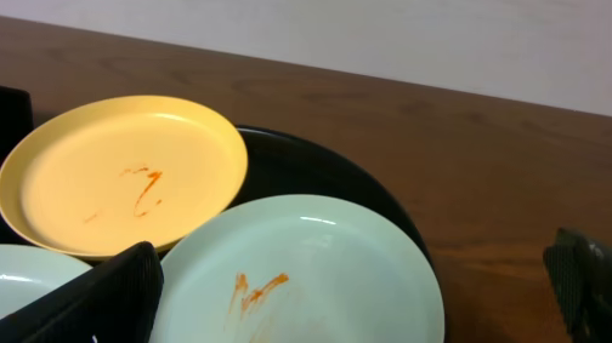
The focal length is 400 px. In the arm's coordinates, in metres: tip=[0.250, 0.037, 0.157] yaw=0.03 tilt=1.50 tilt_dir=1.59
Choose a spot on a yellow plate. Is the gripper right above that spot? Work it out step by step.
Yellow plate: at (123, 173)
Spot straight below the gripper: below the image
Offset right in the image ≈ -0.174 m
Offset up in the image ≈ 0.204 m
Image right, in the arm's axes = (cos(yaw), sin(yaw)) = (cos(0.03), sin(0.03)) = (1.000, 0.030)
Image up, in the arm's axes = (-sin(yaw), cos(yaw)) = (-0.030, 1.000)
Move = offset right · image right + offset up · image up = -0.174 · (1.000, 0.030) + 0.204 · (-0.030, 1.000) = (-0.180, 0.199) m
New position = tip + move = (0.250, 0.037) + (-0.180, 0.199) = (0.070, 0.236) m
Distance to move = √((-0.180)² + 0.199²) = 0.268 m
Lined up (within 0.02 m)? 0.268 ≥ 0.02, so no
